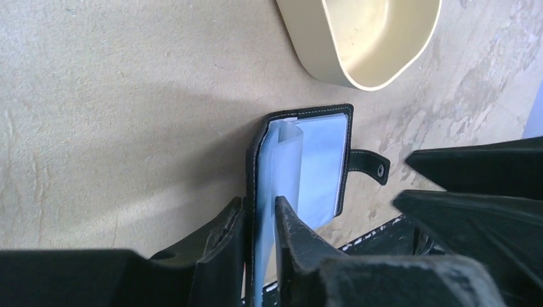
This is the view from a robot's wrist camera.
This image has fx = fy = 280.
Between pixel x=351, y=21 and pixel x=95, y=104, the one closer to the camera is pixel x=95, y=104.
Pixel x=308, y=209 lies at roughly 22.0 cm from the camera.
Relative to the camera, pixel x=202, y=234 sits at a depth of 8.9 cm.
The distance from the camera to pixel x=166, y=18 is 13.3 cm.
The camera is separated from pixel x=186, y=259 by 6.8 cm.
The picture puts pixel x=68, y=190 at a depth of 13.3 cm.
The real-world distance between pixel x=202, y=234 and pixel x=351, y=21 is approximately 18.3 cm.
